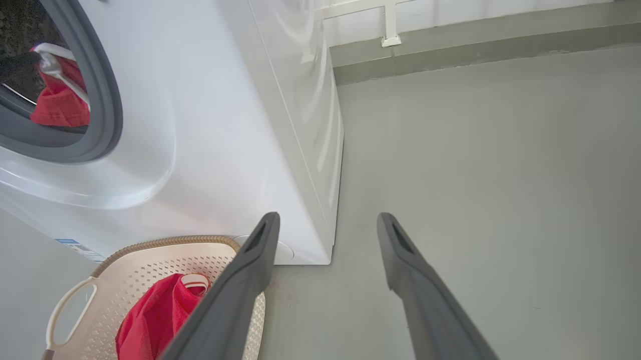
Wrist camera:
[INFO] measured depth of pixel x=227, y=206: 0.330 m
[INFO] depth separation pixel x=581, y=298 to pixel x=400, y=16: 0.636 m
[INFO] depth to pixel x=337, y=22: 0.956 m
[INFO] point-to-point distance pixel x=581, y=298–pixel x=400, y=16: 1.028 m
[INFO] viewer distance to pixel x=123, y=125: 0.271 m
